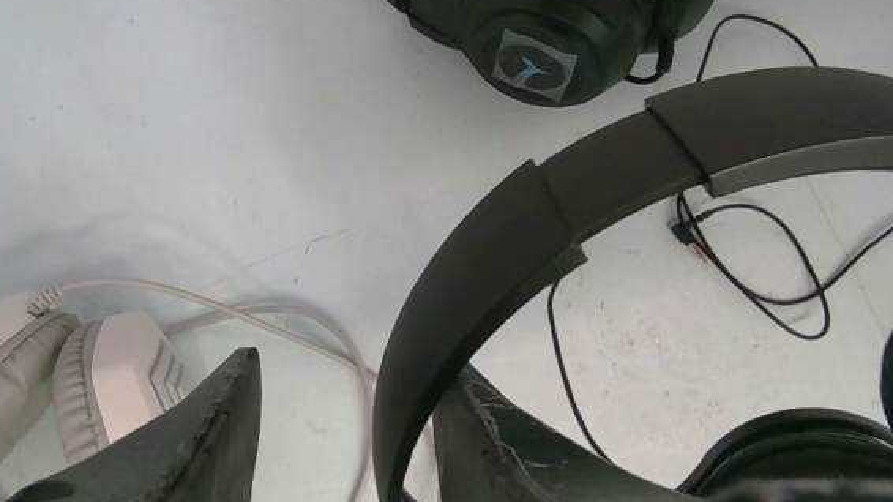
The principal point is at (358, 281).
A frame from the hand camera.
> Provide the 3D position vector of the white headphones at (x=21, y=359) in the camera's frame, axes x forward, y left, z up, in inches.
(12.1, 6.0, -1.4)
